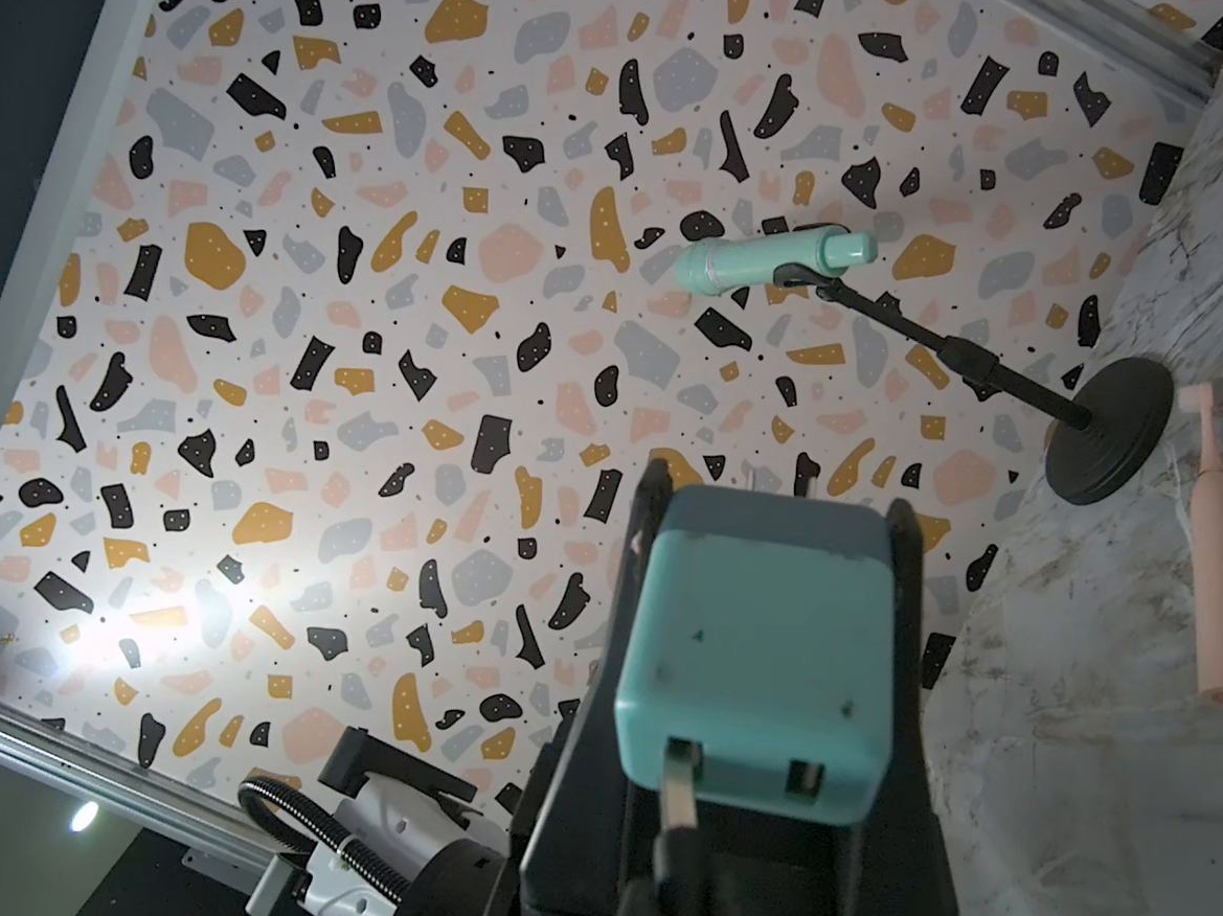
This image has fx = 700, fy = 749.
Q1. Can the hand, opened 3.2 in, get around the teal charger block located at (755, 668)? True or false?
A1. true

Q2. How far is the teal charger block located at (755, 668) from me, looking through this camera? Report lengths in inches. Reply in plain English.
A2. In this image, the depth of the teal charger block located at (755, 668) is roughly 4.1 in.

